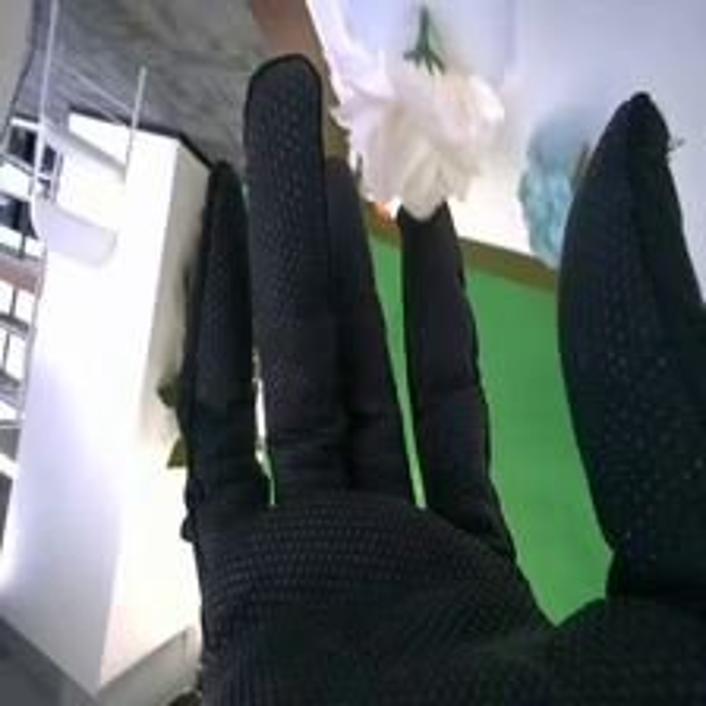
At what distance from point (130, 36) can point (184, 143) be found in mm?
879

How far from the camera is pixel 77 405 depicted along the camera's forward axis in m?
2.64

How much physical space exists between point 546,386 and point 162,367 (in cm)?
263.9

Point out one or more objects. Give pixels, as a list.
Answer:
- white flower (414, 130)

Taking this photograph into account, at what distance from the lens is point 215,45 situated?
173.3 cm

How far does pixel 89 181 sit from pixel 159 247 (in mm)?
484

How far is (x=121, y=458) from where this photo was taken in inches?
100.86

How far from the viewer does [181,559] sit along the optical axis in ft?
10.20

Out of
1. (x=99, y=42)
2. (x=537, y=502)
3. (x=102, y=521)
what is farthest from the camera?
(x=102, y=521)

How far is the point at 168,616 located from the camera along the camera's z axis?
304.8cm

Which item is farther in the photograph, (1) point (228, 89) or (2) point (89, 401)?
(2) point (89, 401)

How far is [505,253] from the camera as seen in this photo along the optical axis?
0.883ft

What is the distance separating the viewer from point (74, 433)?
262.8cm

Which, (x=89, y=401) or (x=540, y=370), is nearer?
(x=540, y=370)

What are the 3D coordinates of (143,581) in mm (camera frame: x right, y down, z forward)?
(-1668, 1016, 2764)

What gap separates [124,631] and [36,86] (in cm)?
222.0

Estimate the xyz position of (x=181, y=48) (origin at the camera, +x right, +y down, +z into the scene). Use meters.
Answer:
(-0.900, -0.873, 1.814)

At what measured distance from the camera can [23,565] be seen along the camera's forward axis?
8.607ft
